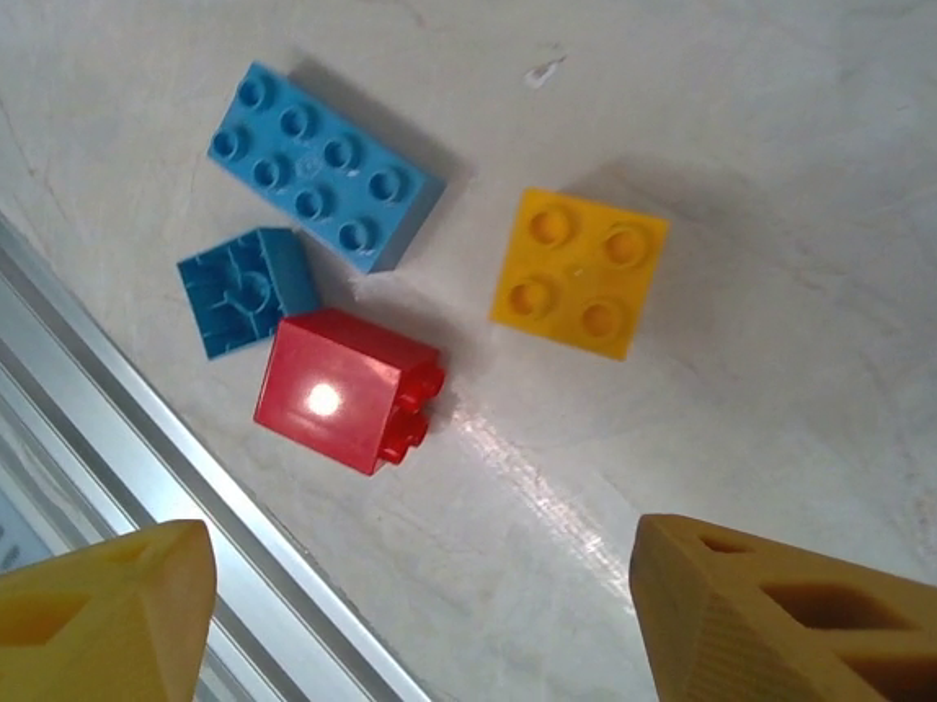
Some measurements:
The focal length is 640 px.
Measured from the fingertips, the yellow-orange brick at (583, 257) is 3 inches away.
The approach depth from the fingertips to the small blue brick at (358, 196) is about 4 inches.
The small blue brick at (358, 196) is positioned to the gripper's left.
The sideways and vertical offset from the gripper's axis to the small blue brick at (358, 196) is 1 inch left and 1 inch up.
